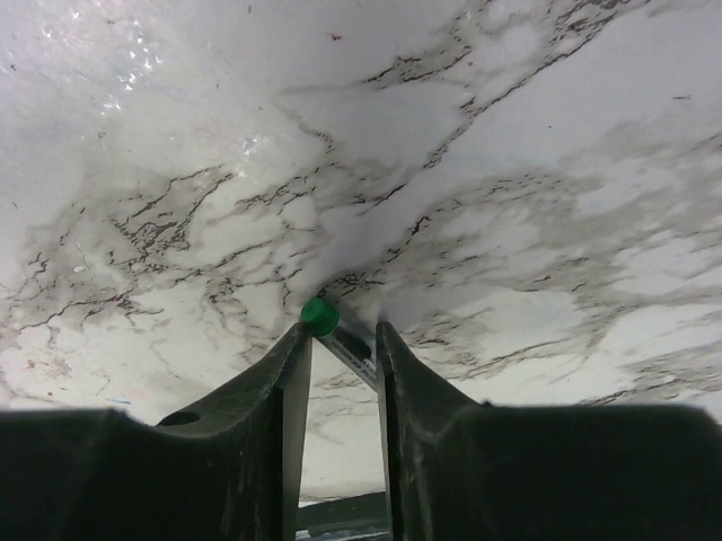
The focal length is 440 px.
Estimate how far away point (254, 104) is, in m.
0.10
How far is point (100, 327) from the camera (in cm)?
15.2
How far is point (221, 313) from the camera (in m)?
0.14
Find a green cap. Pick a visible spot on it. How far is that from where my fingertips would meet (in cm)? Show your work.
Where the fingertips would meet: at (347, 331), depth: about 14.9 cm
Green cap: at (319, 315), depth: about 13.9 cm
Forward = object depth - fingertip depth = 13.9 - 14.9 = -1.0 cm
Right of the fingertips: about -0.8 cm
Down from the fingertips: about -0.7 cm
Distance = sqrt(forward^2 + right^2 + down^2) = sqrt((-1.0)^2 + (-0.8)^2 + (-0.7)^2) = 1.5 cm
